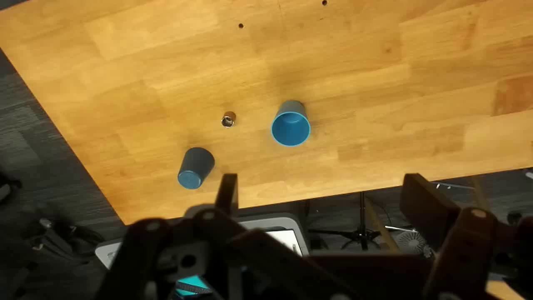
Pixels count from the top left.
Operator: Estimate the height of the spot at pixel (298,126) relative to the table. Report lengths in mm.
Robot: 39mm
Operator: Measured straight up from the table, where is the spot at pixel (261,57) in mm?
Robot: 0mm
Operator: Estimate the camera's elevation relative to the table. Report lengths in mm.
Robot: 613mm
